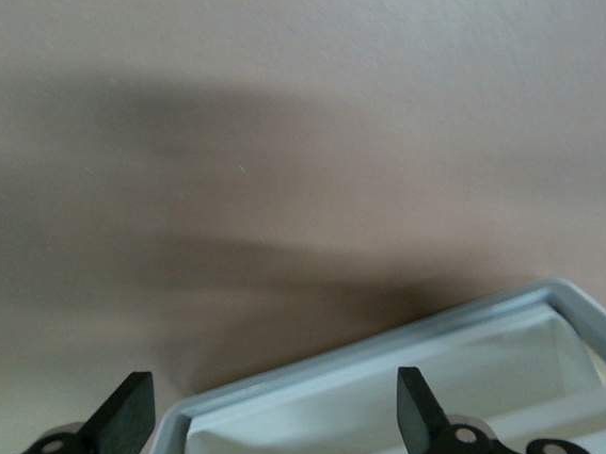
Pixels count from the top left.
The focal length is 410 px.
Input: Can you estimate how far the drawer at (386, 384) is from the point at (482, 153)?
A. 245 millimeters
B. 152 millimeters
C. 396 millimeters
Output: B
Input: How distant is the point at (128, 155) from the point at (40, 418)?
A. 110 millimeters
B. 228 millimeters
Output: B
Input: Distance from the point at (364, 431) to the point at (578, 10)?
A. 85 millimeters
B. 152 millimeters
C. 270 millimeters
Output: C
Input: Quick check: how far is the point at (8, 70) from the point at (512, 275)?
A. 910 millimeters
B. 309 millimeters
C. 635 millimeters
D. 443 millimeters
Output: B
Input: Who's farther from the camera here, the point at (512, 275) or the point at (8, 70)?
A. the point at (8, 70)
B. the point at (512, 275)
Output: B
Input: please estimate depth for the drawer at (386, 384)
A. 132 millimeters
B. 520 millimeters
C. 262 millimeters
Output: C
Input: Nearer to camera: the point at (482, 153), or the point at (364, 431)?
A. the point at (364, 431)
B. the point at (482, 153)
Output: B
